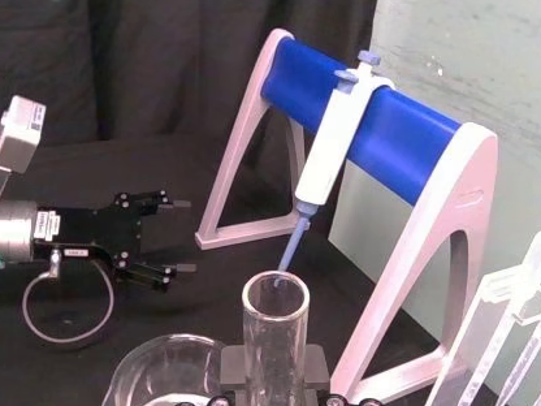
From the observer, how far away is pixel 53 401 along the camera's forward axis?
43.6 cm

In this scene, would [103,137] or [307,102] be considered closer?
[307,102]

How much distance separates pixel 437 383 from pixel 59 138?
2.277 feet

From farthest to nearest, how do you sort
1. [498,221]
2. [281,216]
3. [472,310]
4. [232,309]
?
1. [498,221]
2. [281,216]
3. [232,309]
4. [472,310]

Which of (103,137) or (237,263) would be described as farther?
(103,137)

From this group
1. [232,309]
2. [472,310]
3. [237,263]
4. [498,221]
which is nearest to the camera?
[472,310]

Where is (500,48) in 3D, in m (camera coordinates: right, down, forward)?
(0.330, -0.222, 0.760)

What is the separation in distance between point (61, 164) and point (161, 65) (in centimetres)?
23.9

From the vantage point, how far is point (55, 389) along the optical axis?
0.447 meters

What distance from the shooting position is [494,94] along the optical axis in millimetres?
782

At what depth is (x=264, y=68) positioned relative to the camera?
56.2 cm

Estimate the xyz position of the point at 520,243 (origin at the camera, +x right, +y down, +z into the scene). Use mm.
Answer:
(375, 62, 796)

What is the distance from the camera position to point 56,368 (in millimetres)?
466

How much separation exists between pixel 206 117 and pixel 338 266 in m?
0.428

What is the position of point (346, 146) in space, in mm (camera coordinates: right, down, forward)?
(64, -48, 445)

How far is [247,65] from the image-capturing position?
923 mm

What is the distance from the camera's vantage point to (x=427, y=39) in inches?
33.93

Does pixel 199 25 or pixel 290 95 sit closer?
pixel 290 95

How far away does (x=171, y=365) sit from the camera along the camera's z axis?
1.229 ft

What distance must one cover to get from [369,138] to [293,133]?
204 mm

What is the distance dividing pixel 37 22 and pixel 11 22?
0.117ft

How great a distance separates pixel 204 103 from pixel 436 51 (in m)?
0.405

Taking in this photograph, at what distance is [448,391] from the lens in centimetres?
42.1
